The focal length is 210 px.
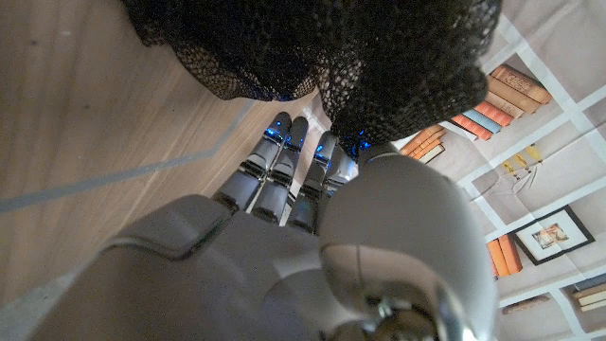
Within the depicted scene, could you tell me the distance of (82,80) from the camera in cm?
11.7

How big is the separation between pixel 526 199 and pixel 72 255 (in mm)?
778

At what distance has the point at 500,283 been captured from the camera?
0.52 metres

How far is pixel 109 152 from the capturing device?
0.17 meters

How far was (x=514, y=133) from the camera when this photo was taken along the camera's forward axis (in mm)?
427

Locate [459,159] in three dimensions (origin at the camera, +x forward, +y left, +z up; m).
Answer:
(0.472, -0.343, 0.038)

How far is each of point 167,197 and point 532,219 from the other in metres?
0.72

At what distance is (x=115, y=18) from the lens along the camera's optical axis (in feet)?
0.35

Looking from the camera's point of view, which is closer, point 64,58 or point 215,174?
point 64,58

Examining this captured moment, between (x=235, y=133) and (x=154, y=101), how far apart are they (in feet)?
0.52

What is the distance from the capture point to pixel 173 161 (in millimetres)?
256

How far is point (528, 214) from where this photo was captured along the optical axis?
45.9 cm

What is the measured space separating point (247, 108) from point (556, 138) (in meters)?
0.58

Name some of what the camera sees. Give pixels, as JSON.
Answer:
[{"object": "netting", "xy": [330, 47]}]

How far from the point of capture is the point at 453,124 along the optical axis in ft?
1.49

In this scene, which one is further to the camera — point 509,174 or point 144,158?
point 509,174

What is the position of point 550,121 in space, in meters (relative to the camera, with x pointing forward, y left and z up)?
(0.404, -0.469, 0.100)
